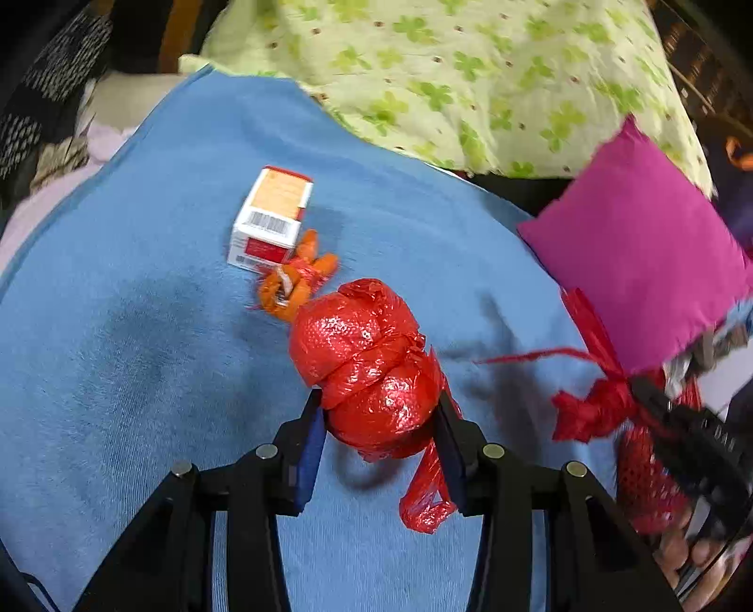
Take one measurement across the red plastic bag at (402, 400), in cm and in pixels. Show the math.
True size ~ 5.3 cm
Edge pixels: (334, 436), (444, 378)
Apparent size = sqrt((444 - 334)**2 + (436 - 378)**2) = 124 px
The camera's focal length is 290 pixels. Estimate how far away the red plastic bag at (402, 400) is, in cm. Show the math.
Distance from the camera = focal length * true size / apparent size = 290 * 5.3 / 124 = 12.4 cm
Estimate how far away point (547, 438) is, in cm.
24.9
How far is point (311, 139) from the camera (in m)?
0.39
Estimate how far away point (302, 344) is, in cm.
12.1
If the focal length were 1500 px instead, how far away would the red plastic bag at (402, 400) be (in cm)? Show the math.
Distance from the camera = focal length * true size / apparent size = 1500 * 5.3 / 124 = 64.1 cm
